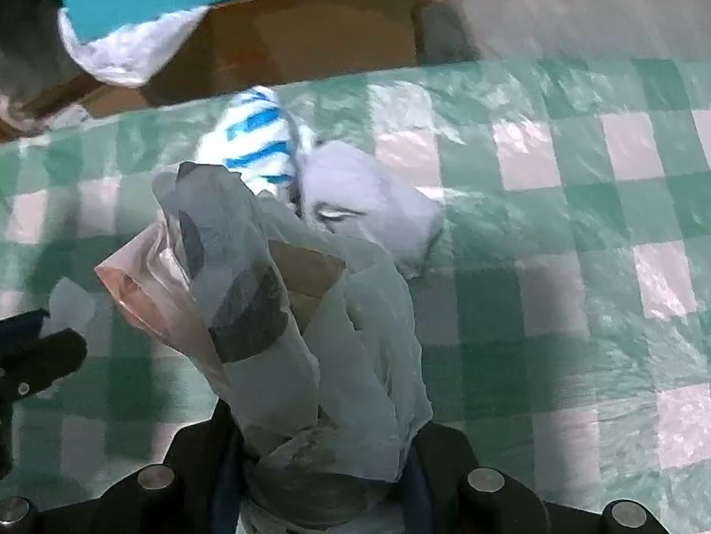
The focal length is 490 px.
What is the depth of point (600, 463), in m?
0.173
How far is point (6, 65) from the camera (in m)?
0.622
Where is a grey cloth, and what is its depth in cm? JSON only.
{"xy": [351, 195], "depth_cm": 18.6}
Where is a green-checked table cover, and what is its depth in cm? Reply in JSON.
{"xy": [641, 301], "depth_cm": 18.9}
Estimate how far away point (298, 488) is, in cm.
8.9
